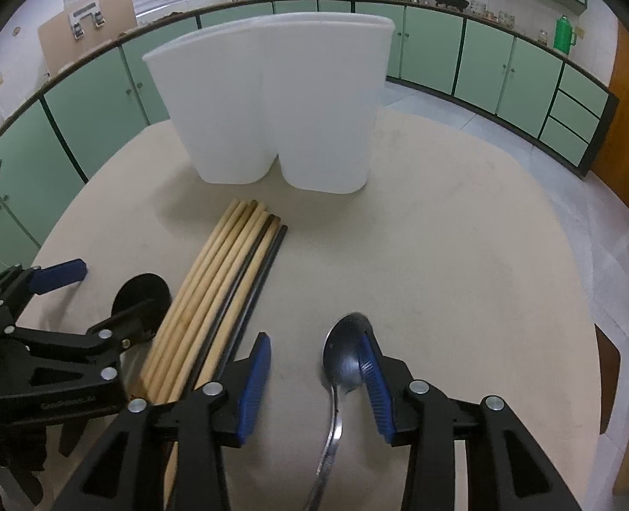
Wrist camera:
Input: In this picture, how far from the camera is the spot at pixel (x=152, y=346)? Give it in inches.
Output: 4.7 inches
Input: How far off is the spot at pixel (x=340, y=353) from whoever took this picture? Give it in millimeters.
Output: 115 millimeters
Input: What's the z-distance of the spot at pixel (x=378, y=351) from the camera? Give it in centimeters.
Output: 9.7 centimeters
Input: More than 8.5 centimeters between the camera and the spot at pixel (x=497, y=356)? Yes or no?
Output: Yes
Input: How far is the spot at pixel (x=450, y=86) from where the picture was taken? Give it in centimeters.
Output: 148.8 centimeters
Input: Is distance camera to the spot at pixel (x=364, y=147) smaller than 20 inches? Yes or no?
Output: Yes
